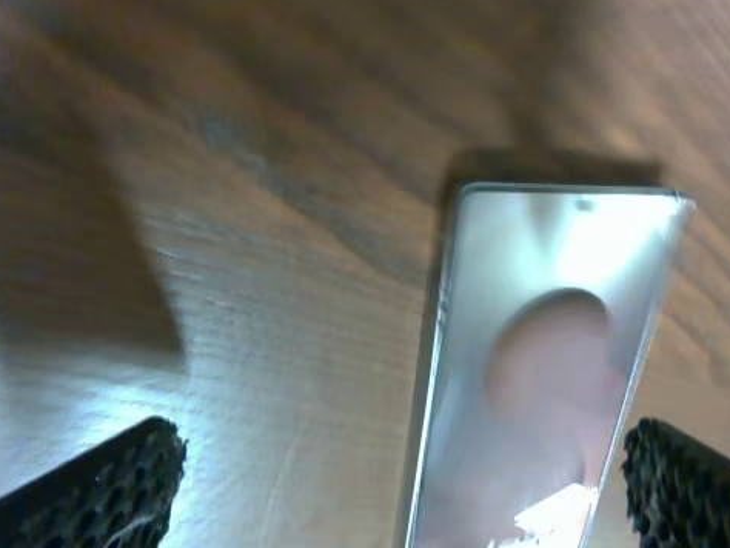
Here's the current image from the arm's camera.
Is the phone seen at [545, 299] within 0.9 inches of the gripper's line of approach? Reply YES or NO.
NO

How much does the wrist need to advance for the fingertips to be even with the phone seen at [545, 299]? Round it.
2 inches

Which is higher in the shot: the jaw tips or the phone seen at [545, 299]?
the phone seen at [545, 299]

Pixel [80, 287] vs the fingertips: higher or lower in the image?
higher

